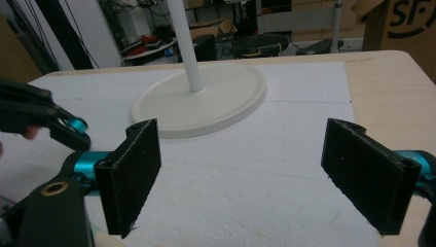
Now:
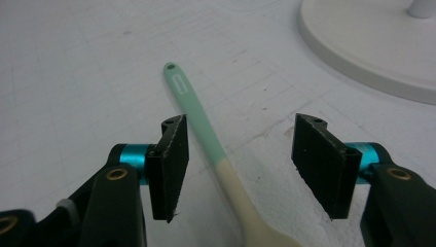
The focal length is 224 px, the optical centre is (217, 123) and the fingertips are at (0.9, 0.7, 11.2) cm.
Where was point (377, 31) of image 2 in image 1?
[178, 106]
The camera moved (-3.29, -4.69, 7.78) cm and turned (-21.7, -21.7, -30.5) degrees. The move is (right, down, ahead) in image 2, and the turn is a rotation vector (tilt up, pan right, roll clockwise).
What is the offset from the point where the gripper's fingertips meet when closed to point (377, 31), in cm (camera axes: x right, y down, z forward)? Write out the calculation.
Same point in image 1: (178, 106)
Lens distortion: small
With the camera's turn undone = (178, 106) rotated by (21.7, 21.7, 30.5) degrees = (302, 19)
Parallax in x = 302 - 377 = -75 px
Pixels from centre = 302 - 217 = 85 px
Depth = (focal length * move right - pixels from centre * move ahead) / parallax = (224 * (-3.29) - 85 * 7.78) / (-75) = (-736.96 - 661.3) / (-75) = -1398.26 / (-75) = 18.6 cm
Right of the camera = (x - centre x) * depth / focal length = (377 - 217) * 18.6 / 224 = 13.3 cm
Down from the camera = (y - centre y) * depth / focal length = (31 - 123) * 18.6 / 224 = -7.6 cm
Offset = (right, down, depth) - fingertips = (13.3, -7.6, 18.6) - (0.9, 0.7, 11.2) = (12.4, -8.3, 7.4) cm
If I closed now, would that point be between the fingertips? no
